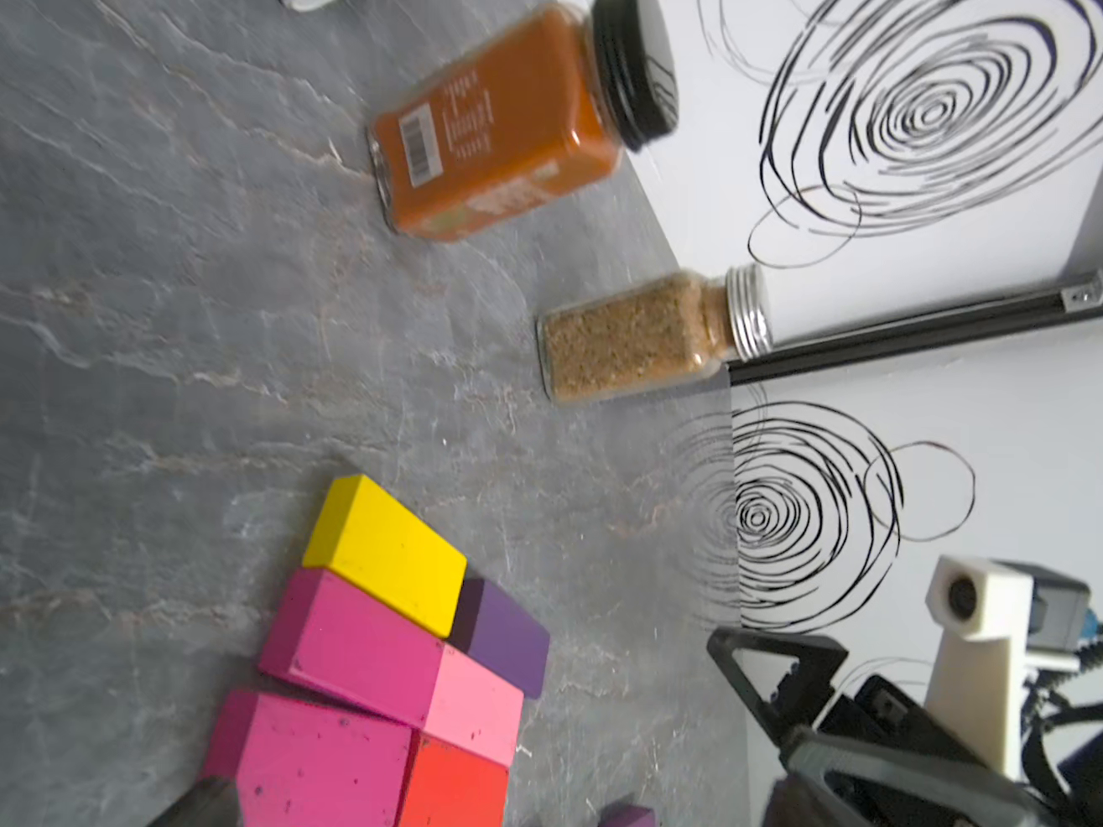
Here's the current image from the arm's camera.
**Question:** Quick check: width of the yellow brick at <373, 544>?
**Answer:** 29mm

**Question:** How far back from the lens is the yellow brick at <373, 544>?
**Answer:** 179mm

